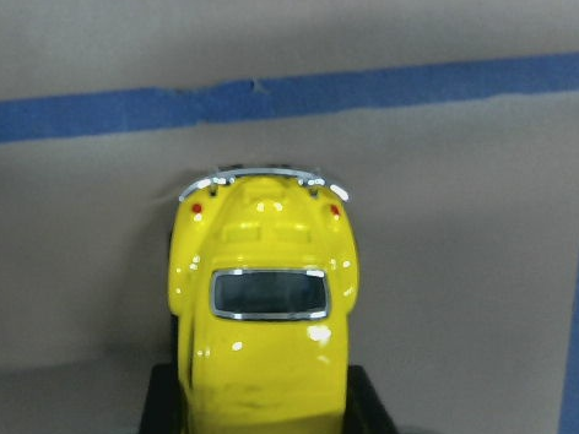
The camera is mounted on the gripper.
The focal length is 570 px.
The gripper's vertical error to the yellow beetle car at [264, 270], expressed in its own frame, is 4 centimeters up.
